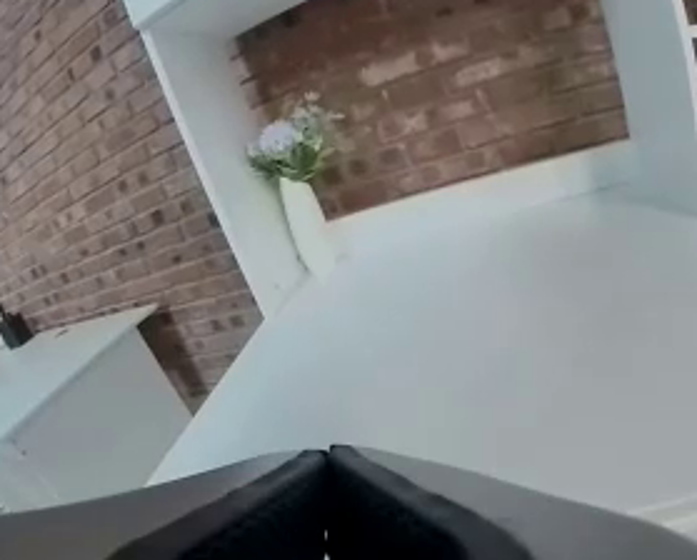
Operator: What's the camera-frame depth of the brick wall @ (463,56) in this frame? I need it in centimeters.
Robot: 63.6 centimeters
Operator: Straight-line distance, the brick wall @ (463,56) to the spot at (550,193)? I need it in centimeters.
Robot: 30.9 centimeters
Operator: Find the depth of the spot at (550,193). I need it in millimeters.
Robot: 654 millimeters
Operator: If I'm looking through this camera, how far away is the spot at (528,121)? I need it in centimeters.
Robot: 66.7 centimeters
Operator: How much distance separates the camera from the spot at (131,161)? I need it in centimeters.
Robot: 86.9 centimeters
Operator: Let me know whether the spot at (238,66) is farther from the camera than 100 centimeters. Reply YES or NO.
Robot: NO
